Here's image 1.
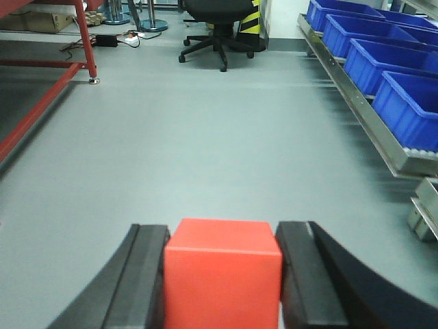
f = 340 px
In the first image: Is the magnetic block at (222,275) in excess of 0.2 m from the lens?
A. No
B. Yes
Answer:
A
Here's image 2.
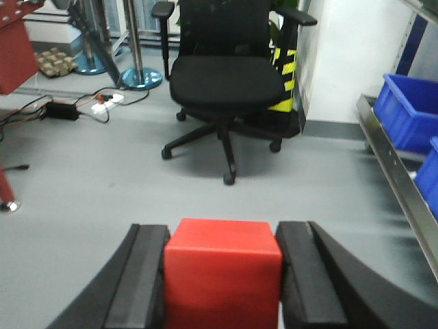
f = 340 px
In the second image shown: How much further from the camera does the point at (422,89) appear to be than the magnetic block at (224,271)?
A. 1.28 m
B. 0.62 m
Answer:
A
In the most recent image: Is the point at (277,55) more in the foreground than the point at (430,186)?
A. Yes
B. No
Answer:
B
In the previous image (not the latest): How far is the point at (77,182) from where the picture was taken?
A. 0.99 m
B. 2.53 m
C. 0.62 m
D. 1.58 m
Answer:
D
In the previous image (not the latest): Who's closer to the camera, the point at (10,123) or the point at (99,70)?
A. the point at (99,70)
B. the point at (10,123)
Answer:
B
